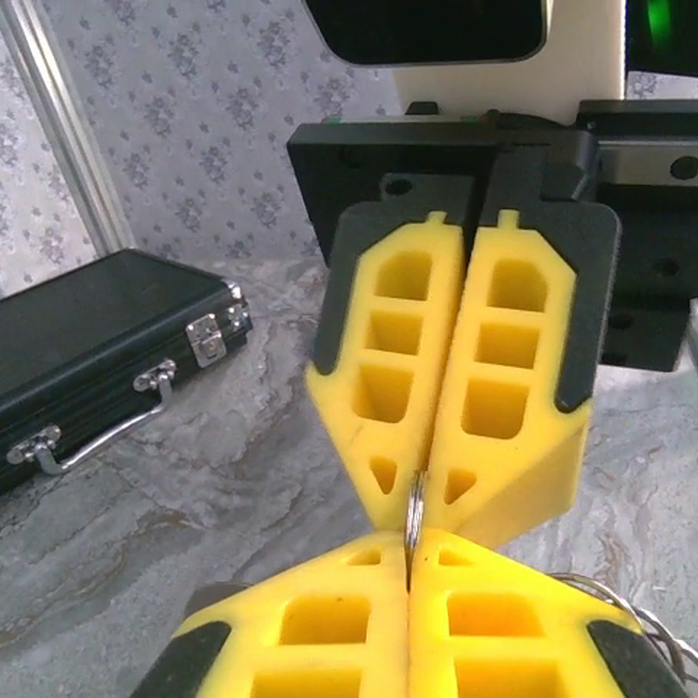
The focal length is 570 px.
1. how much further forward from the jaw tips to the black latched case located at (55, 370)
Roughly 286mm.
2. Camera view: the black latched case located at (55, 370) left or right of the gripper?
Left.
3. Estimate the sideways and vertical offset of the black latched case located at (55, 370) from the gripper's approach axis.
Left by 247mm, down by 115mm.
